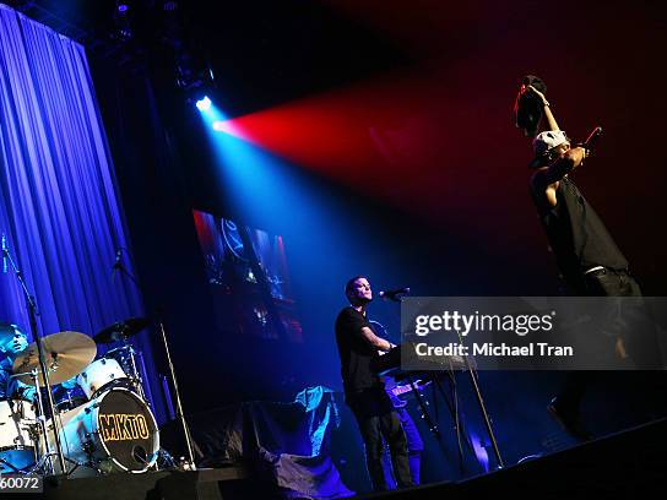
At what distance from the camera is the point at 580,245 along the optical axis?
11.9 feet

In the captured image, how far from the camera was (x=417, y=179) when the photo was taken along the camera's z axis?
1013cm

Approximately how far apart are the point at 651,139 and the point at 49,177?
19.9 feet

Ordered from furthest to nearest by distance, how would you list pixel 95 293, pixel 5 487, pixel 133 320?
pixel 95 293, pixel 133 320, pixel 5 487

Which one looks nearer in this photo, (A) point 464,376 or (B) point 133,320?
(B) point 133,320

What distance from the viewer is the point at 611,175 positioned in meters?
8.36

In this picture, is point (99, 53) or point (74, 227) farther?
point (99, 53)

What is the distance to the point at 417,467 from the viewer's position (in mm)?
5645

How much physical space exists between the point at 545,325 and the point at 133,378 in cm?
375

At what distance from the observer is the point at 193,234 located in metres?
9.20

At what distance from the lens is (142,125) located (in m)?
9.40

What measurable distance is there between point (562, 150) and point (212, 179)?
706 cm

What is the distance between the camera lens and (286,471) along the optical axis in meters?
6.48

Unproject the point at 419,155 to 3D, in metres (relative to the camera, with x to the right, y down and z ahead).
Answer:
(1.10, -1.21, 9.96)

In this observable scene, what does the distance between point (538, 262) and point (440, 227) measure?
1438 mm

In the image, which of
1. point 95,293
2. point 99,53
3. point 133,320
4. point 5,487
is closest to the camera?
point 5,487

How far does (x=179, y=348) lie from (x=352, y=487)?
2536mm

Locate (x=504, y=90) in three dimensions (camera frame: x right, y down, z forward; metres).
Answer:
(1.95, -1.83, 8.93)

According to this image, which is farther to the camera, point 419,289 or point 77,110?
point 419,289

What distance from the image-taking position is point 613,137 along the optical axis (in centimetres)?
830

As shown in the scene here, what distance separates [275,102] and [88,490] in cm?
742

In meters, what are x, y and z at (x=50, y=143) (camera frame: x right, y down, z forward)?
(-2.83, -1.06, 7.84)

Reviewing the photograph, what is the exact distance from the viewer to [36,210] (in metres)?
7.36
